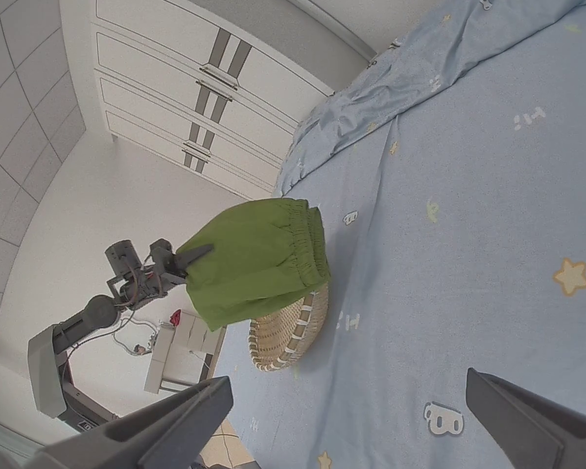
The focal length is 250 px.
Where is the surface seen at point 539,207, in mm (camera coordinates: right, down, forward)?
(273, -37, 203)

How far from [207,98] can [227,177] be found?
0.881 m

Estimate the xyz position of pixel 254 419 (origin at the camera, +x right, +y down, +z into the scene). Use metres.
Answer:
(-0.117, 0.473, 0.569)

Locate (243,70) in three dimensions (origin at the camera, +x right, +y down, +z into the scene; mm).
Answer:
(-289, -866, 1249)

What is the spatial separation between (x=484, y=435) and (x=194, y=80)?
1.838 meters

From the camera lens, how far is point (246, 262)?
0.442 meters

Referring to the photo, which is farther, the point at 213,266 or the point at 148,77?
the point at 148,77

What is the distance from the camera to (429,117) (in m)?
0.468

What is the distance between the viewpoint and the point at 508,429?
4.5 cm

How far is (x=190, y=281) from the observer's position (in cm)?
44.1

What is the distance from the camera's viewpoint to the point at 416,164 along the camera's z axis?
44.0cm

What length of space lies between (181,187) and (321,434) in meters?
3.220

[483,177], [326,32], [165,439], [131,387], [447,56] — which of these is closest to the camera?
[165,439]

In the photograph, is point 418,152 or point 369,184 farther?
point 369,184

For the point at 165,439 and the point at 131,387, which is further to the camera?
the point at 131,387

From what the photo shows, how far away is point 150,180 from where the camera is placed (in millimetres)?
3101

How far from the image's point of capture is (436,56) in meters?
0.454

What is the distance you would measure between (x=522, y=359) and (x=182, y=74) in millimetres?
1840

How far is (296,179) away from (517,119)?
2.862 ft

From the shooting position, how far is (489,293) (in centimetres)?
22.3

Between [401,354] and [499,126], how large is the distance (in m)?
0.372

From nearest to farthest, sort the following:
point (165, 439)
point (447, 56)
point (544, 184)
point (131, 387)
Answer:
point (165, 439) < point (544, 184) < point (447, 56) < point (131, 387)

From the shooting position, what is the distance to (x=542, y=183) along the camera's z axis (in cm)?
20.7
